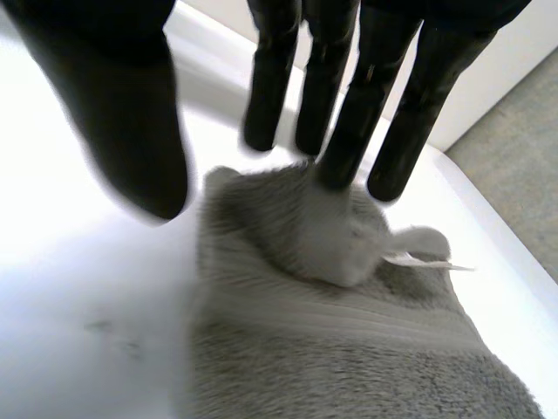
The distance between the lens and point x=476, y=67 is 26.3 inches.
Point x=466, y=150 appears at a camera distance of 30.9 inches.
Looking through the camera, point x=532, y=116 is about 26.9 inches away.
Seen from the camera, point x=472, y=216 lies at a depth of 22.7 inches.
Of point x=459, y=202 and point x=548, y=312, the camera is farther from point x=459, y=202.
